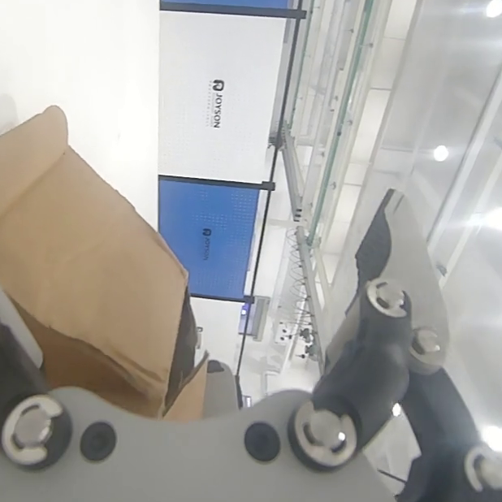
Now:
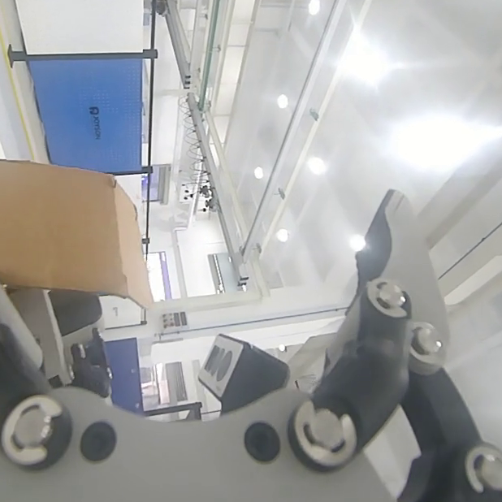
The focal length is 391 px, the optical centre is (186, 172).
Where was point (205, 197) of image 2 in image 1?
[305, 342]
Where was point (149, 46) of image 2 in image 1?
[268, 179]
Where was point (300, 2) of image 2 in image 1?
[424, 147]
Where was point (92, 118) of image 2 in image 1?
[204, 239]
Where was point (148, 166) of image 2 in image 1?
[249, 296]
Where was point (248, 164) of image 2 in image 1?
hidden
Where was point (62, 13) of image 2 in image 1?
[194, 143]
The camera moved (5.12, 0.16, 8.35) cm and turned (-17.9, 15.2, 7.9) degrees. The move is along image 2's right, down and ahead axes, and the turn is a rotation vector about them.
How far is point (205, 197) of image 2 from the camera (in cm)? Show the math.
In image 1: (305, 342)
Lens distortion: small
Without the rotation = (305, 342) rotated by (17.9, -15.2, -7.9) degrees = (204, 197)
Disparity in x = 204 - 205 = -1 px, too small to triangulate
Depth ~ 751.1 cm
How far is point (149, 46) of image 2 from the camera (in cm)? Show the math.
In image 1: (268, 179)
Lens distortion: small
Without the rotation = (268, 179) rotated by (17.9, -15.2, -7.9) degrees = (155, 50)
Disparity in x = 155 - 149 = 6 px, too small to triangulate
Depth ~ 333.8 cm
